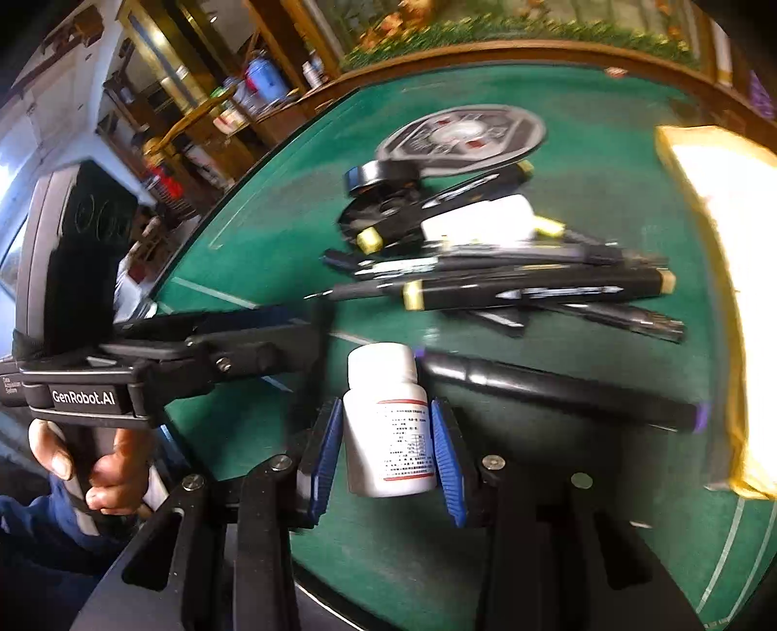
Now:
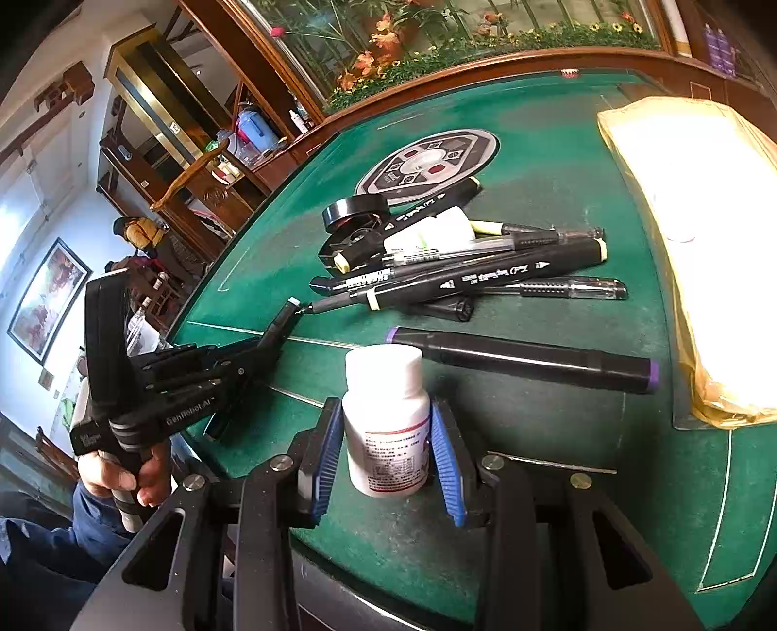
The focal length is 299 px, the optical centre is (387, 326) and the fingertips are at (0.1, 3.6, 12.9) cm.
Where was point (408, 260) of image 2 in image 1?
[455, 253]
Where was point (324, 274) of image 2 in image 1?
[340, 247]
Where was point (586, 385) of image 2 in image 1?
[632, 430]
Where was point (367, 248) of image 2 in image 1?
[403, 228]
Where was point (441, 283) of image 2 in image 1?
[500, 290]
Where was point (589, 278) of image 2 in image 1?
[647, 311]
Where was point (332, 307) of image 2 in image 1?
[356, 295]
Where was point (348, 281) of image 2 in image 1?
[378, 266]
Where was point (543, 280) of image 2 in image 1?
[603, 305]
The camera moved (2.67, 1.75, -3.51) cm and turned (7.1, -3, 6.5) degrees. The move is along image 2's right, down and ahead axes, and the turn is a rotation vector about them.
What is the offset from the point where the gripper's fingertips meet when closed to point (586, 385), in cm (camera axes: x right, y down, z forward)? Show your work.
In image 1: (632, 430)
Lens distortion: too large to triangulate
Depth: about 11.5 cm
Right of the camera: about 9.3 cm
Down from the camera: about 2.7 cm
From the fingertips = (right, down, depth) - fingertips = (9.3, 2.7, 11.5) - (0.1, 3.6, 12.9) = (9.2, -0.9, -1.4) cm
Between the fingers? no
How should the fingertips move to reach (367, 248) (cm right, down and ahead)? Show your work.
In image 1: (403, 228)
Lens distortion: small
Corrected for the turn = (403, 228) rotated by (-7.1, 3, -6.5) degrees = (409, 265)
Shift in x = 409 - 367 = 42 px
Pixels from centre = 409 - 387 = 22 px
Depth = (focal length * move right - pixels from centre * move ahead) / shift = (299 * 2.67 - 22 * (-3.51)) / 42 = (798.33 - (-77.22)) / 42 = 875.55 / 42 = 20.8 cm
Right of the camera: about -1.4 cm
Down from the camera: about -5.6 cm
From the fingertips = (right, down, depth) - fingertips = (-1.4, -5.6, 20.8) - (0.1, 3.6, 12.9) = (-1.5, -9.2, 7.9) cm
Between the fingers? no
